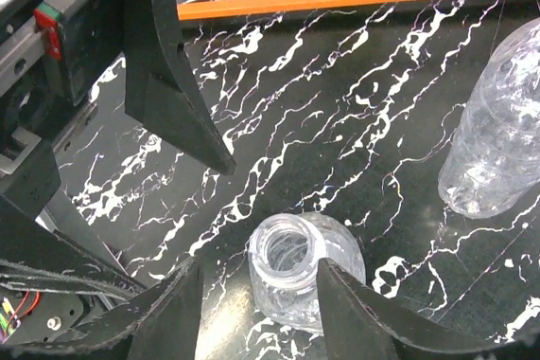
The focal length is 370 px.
viewer distance to the bottle at x=506, y=138 ... 204 millimetres.
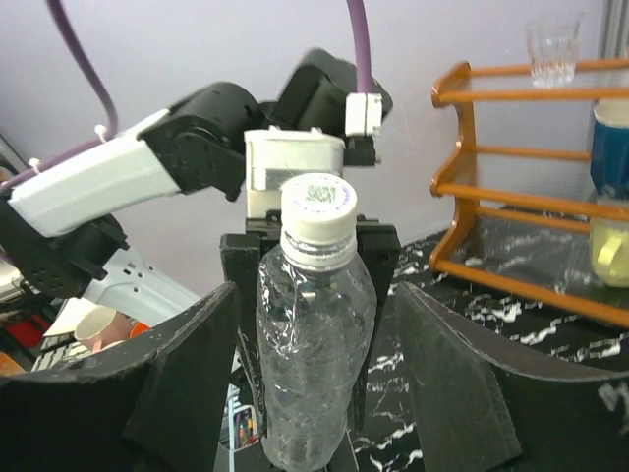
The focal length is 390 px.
viewer distance to the white cap at x=319, y=202 ... 143 millimetres.
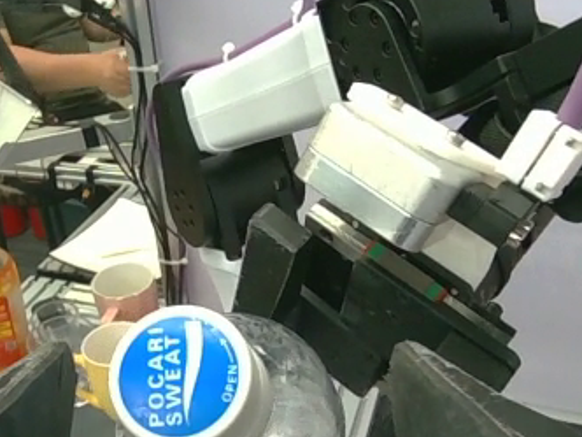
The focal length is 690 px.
viewer distance to the white cap at x=190, y=386 ... 132 millimetres.
